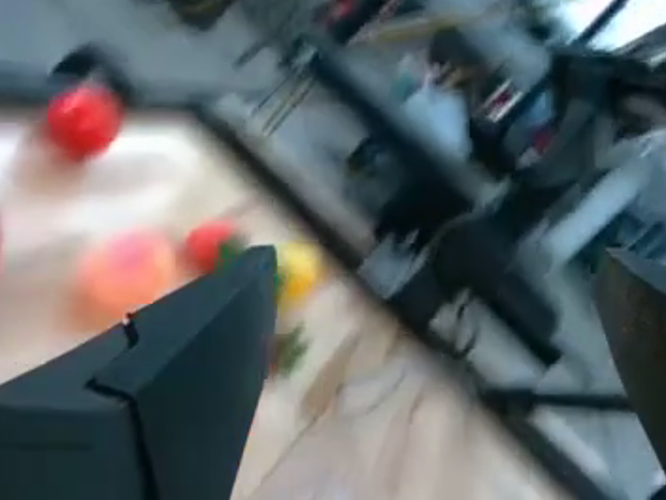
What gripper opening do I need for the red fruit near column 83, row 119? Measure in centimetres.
About 5.7 centimetres.
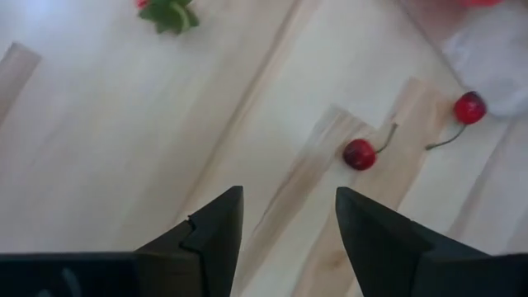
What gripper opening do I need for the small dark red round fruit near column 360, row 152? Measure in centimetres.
About 2.2 centimetres.
